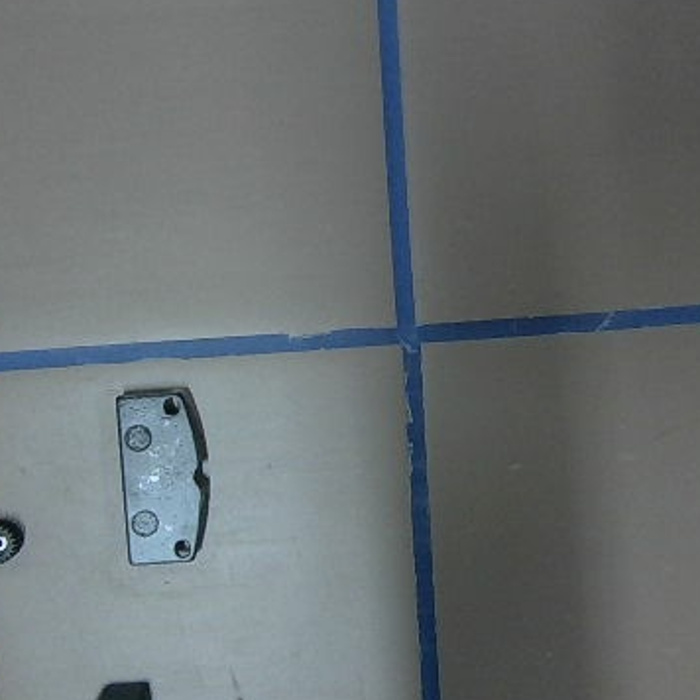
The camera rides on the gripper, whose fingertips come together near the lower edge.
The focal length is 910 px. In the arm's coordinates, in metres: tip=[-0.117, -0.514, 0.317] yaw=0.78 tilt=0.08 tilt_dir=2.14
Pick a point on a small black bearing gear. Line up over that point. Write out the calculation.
Small black bearing gear: at (2, 537)
Where the gripper would land: (374, 453)
Error right in the image ≈ -0.197 m
Error up in the image ≈ -0.040 m
Image right, in the arm's axes = (cos(yaw), sin(yaw)) = (cos(0.78), sin(0.78)) = (0.711, 0.703)
Image up, in the arm's axes = (-sin(yaw), cos(yaw)) = (-0.703, 0.711)
Move = error right × image right + error up × image up = -0.197 × (0.711, 0.703) + (-0.040) × (-0.703, 0.711) = (-0.112, -0.167) m
Goal = tip + move = (-0.117, -0.514) + (-0.112, -0.167) = (-0.229, -0.681) m
Length of the move = √((-0.112)² + (-0.167)²) = 0.201 m
Lined up before the move (within 0.02 m)? 0.201 ≥ 0.02, so no
